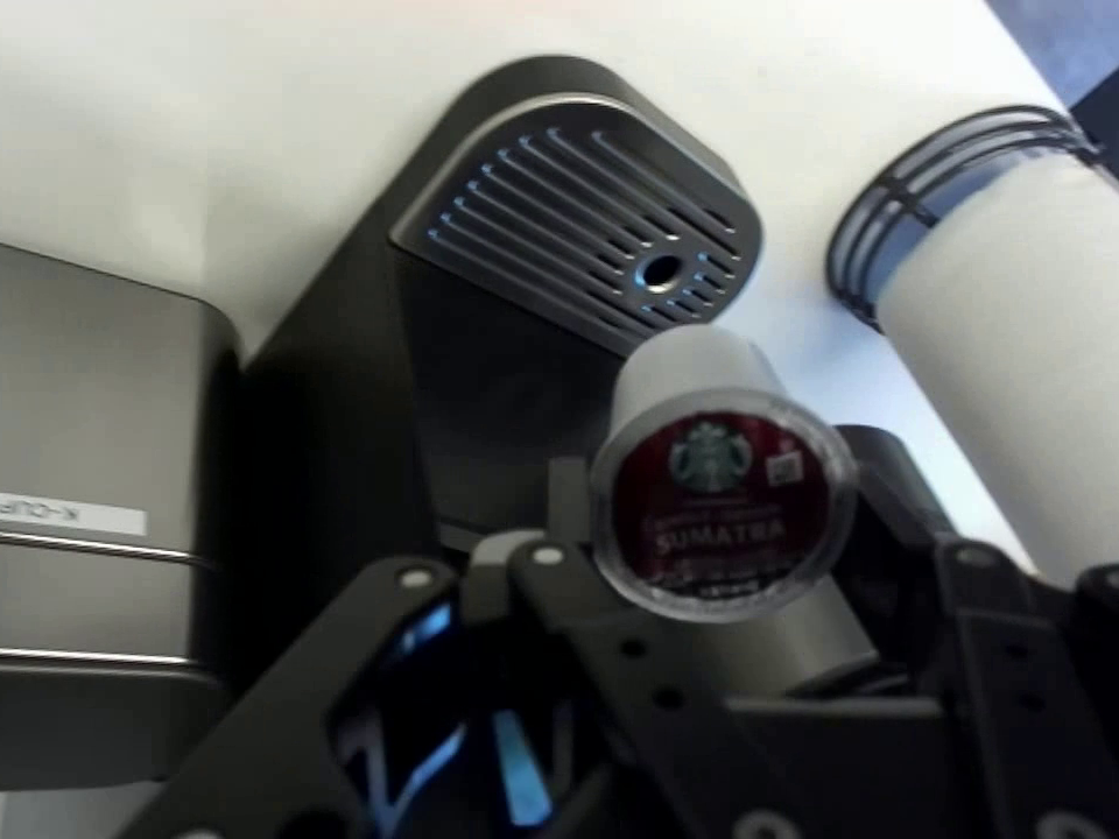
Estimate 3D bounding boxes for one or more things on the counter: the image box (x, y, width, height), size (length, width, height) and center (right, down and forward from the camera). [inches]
black wire holder: [825, 105, 275, 225], [6.2, 2.6, 0.8], [8.9, -5.3, 20.2] in

